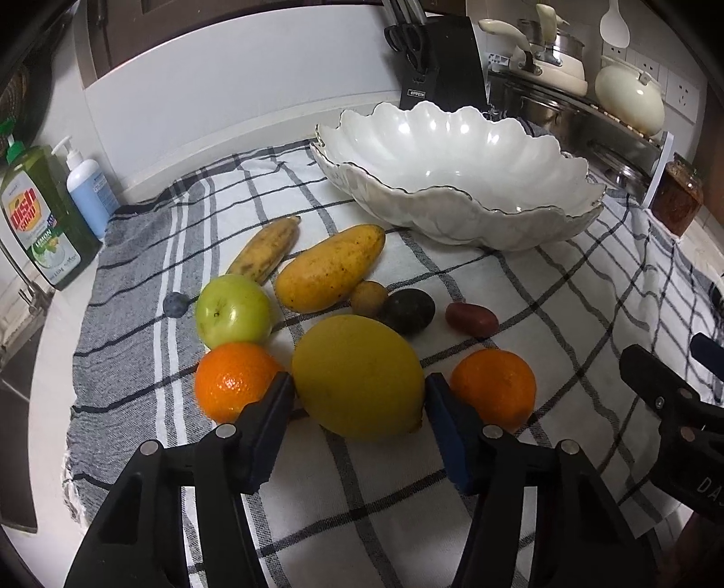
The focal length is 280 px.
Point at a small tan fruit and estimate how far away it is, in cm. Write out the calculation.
Location: (368, 299)
Edges: (353, 290), (380, 307)
Span in the image = sqrt((380 - 353)**2 + (307 - 290)**2) = 32 px
True span ~ 1.9 cm
Distance from the camera = focal length * true span / span in the image = 280 * 1.9 / 32 = 16.6 cm
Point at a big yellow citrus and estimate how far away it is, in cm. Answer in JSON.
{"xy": [357, 378], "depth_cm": 9.9}
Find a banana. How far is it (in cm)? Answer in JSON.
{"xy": [266, 249], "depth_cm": 19.3}
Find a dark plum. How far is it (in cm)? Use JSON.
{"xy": [407, 311], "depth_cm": 15.5}
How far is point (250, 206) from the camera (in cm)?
27.7
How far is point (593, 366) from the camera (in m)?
0.139
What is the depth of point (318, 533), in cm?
10.3
